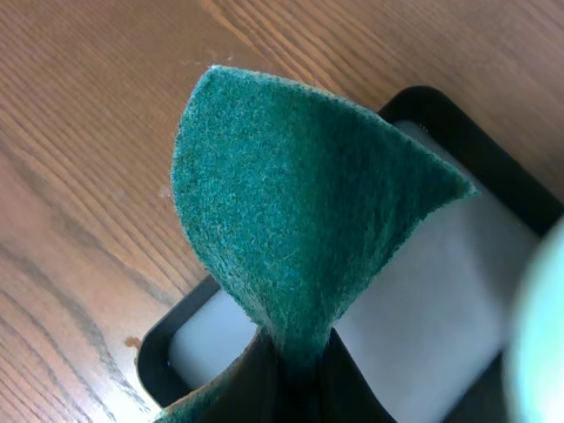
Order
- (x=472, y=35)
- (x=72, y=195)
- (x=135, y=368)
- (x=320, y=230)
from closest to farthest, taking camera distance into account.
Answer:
(x=320, y=230) → (x=135, y=368) → (x=72, y=195) → (x=472, y=35)

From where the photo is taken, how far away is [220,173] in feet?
0.266

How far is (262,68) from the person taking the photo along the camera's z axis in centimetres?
30.1

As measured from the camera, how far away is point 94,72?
298 mm

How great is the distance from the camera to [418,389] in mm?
254

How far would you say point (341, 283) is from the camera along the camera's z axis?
7.8cm

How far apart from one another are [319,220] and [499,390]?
252 mm

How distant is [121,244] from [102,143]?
7.7cm

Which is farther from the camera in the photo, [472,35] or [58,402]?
[472,35]

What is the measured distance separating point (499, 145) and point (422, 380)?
189 mm

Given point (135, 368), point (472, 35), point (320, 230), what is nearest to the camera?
point (320, 230)

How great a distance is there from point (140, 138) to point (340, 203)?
24.7 centimetres

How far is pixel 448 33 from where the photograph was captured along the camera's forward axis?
31.2 centimetres

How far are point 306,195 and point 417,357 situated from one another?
227 mm

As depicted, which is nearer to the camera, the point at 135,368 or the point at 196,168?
the point at 196,168

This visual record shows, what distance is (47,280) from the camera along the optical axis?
268mm

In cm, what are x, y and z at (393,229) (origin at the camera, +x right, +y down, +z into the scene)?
(2.4, 0.4, 8.1)

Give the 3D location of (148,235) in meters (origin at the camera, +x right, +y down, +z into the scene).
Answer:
(-0.094, 0.017, 0.275)

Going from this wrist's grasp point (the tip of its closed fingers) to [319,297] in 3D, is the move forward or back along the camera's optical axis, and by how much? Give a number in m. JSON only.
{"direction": "back", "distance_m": 0.018}

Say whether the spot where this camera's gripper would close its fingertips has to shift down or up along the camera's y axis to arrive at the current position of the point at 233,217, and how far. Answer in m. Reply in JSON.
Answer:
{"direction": "up", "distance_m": 0.032}

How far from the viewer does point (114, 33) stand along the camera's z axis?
0.304 metres

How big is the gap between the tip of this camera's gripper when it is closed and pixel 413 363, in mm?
198

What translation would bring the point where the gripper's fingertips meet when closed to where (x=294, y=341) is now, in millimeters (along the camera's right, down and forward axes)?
(-1, -8, -19)

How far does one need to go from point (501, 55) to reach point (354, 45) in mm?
124

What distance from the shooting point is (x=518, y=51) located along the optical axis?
1.018 ft

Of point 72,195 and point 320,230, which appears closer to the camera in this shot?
point 320,230

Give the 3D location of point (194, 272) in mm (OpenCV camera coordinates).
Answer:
(-61, 42, 271)
